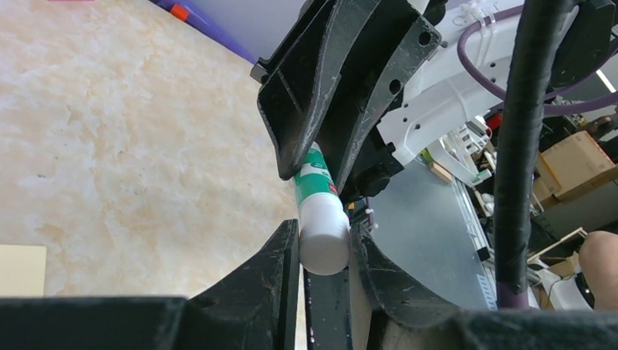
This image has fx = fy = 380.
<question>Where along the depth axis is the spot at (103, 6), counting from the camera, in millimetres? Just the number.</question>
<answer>532</answer>
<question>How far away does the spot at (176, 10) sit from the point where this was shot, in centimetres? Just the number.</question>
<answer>63.5</answer>
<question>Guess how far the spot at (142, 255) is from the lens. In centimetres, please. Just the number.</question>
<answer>37.0</answer>
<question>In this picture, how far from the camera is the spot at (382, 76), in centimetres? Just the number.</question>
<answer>21.5</answer>
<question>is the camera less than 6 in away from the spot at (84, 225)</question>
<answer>Nope</answer>
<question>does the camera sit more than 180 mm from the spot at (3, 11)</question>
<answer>Yep</answer>
